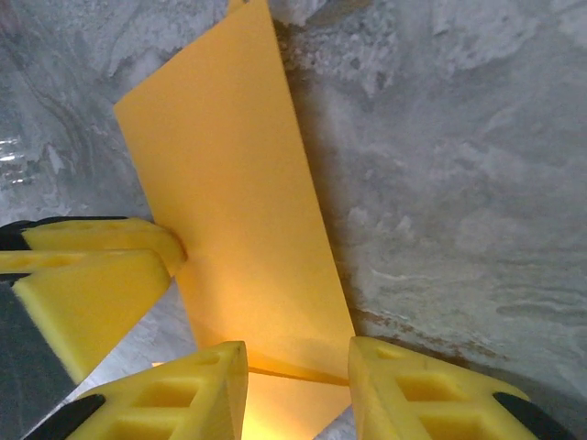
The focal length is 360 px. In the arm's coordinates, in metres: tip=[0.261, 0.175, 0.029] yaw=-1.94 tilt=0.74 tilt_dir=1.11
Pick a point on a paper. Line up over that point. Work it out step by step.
Paper: at (208, 126)
Going straight down, the gripper lands at: (329, 330)
Error right in the image: about -0.042 m
Error up in the image: about 0.054 m
Image right, in the arm's axes = (cos(yaw), sin(yaw)) = (cos(-1.94), sin(-1.94)) = (-0.361, -0.933)
Image up, in the arm's axes = (-sin(yaw), cos(yaw)) = (0.933, -0.361)
Move = error right * image right + error up * image up = -0.042 * (-0.361, -0.933) + 0.054 * (0.933, -0.361) = (0.066, 0.020) m
New position = tip + move = (0.261, 0.175) + (0.066, 0.020) = (0.327, 0.195) m
Length of the move = sqrt(0.066^2 + 0.020^2) = 0.069 m
Lined up before the move (within 0.02 m)? 0.069 >= 0.02, so no
